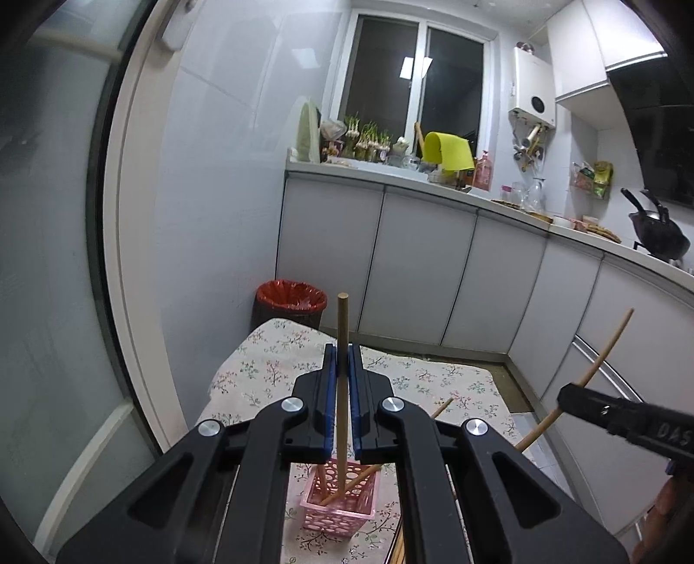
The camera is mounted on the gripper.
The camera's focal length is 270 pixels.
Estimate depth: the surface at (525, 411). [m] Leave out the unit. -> 0.866
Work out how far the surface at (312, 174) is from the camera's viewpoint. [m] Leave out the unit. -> 0.978
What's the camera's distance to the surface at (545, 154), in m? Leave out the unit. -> 1.207
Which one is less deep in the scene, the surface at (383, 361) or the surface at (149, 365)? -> surface at (149, 365)
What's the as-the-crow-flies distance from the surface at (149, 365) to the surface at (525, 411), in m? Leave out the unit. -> 1.281
